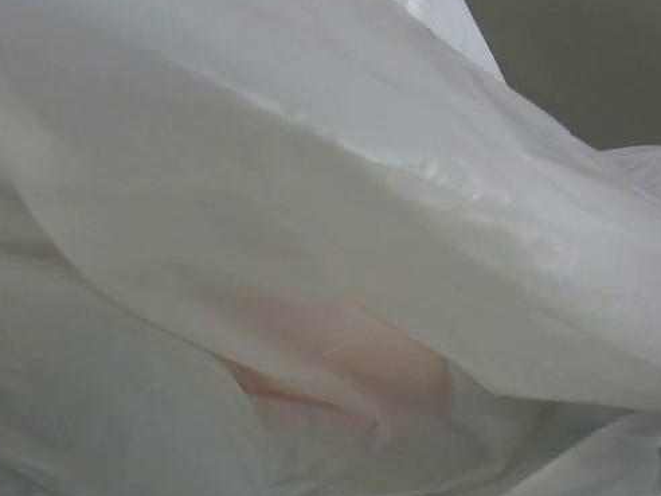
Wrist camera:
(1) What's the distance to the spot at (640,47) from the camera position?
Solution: about 0.248 meters
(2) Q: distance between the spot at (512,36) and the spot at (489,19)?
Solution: about 0.012 meters
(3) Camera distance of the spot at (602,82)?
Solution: about 0.237 meters
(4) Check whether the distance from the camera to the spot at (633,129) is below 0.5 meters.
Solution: yes
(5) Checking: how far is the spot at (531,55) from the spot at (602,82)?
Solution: about 0.038 meters
